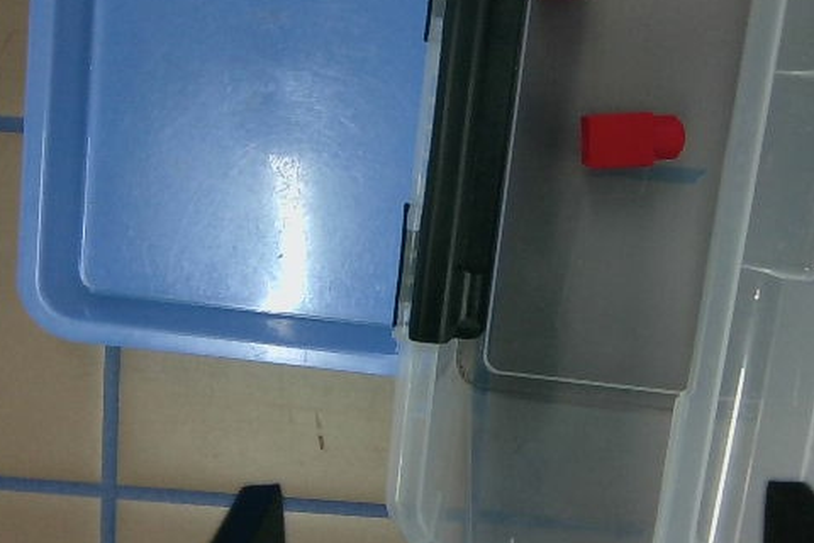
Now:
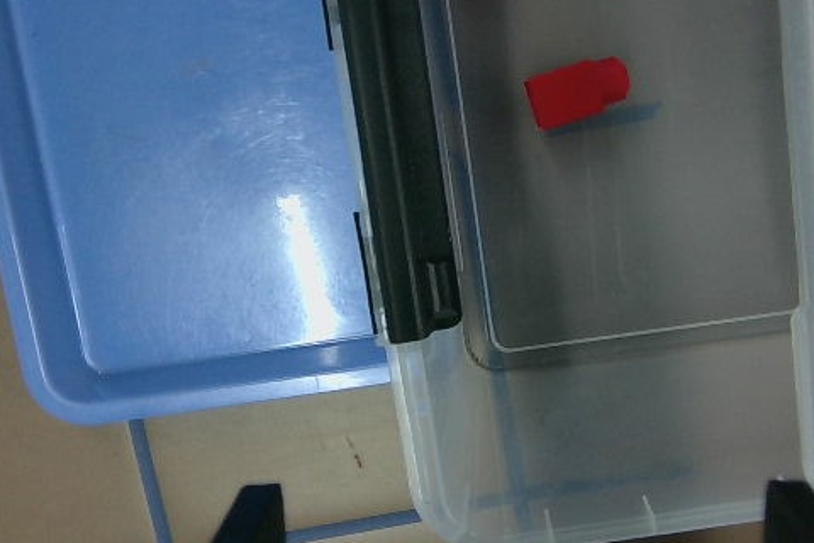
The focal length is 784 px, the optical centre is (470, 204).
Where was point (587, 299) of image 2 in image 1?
[585, 341]
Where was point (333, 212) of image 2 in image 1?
[363, 194]
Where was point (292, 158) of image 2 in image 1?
[336, 132]
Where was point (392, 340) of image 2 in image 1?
[412, 336]
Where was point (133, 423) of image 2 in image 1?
[110, 349]
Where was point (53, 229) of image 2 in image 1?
[83, 140]
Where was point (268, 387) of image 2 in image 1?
[255, 348]
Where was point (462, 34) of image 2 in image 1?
[532, 55]
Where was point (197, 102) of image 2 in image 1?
[258, 53]
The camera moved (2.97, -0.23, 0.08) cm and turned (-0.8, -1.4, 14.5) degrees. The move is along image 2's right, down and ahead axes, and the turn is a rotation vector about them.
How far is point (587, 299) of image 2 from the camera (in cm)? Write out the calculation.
Same point in image 1: (585, 341)
Lens distortion: small
With the camera's turn undone = (585, 341) rotated by (0.8, 1.4, -14.5) degrees = (634, 295)
Parallax in x = 634 - 587 = 47 px
Pixels from centre = 634 - 470 = 164 px
Depth = (focal length * move right - pixels from centre * move ahead) / parallax = (784 * 2.97 - 164 * 0.08) / 47 = (2328.48 - 13.12) / 47 = 2315.36 / 47 = 49.3 cm
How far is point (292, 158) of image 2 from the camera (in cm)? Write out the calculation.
Same point in image 1: (336, 132)
Lens distortion: small
With the camera's turn undone = (336, 132) rotated by (0.8, 1.4, -14.5) degrees = (340, 155)
Parallax in x = 340 - 292 = 48 px
Pixels from centre = 340 - 470 = -130 px
Depth = (focal length * move right - pixels from centre * move ahead) / parallax = (784 * 2.97 - (-130) * 0.08) / 48 = (2328.48 - (-10.4)) / 48 = 2338.88 / 48 = 48.7 cm
